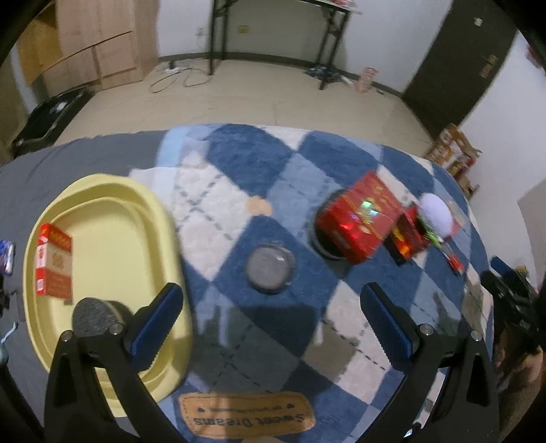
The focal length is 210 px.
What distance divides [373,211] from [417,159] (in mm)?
255

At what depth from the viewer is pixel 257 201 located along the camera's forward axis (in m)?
0.234

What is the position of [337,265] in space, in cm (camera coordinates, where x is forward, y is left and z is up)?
(22.1, -7.5, -4.2)

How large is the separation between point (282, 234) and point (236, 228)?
0.049m

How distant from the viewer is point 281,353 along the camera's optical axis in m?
0.182

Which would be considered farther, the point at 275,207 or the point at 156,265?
the point at 275,207

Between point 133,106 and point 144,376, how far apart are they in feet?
4.603

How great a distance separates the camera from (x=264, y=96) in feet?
3.657

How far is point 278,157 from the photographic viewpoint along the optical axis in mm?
261

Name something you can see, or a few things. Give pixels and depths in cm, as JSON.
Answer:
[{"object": "round tin", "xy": [270, 269], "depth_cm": 18.4}]

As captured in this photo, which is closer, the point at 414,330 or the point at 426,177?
the point at 414,330

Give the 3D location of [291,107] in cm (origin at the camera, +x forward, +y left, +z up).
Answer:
(111.2, -13.0, 73.0)

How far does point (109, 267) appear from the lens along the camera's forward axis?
180 millimetres

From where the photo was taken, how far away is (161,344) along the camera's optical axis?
75 millimetres

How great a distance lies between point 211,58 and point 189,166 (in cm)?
140.9

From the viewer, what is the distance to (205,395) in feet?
0.501

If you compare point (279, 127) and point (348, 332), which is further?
point (279, 127)

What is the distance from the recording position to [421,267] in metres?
0.228
